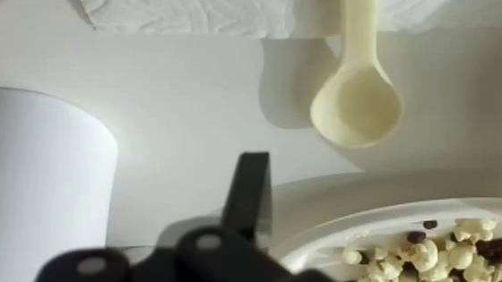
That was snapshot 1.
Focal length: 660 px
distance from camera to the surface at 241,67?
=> 248 millimeters
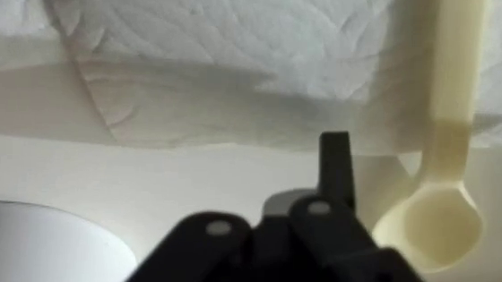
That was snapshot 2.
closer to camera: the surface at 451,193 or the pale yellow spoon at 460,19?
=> the pale yellow spoon at 460,19
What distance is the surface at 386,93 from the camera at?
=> 163 millimeters
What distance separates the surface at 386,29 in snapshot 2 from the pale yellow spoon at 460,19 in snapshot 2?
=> 17 millimeters
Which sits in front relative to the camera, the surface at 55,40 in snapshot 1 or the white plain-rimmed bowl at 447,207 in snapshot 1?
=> the surface at 55,40 in snapshot 1
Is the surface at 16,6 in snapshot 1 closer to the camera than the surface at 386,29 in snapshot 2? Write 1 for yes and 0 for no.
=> 0
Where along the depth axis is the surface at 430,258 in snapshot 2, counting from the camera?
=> 218 millimeters
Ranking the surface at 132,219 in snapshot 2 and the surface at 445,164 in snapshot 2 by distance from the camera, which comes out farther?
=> the surface at 132,219 in snapshot 2
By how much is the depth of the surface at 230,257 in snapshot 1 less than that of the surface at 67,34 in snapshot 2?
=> 44 millimeters
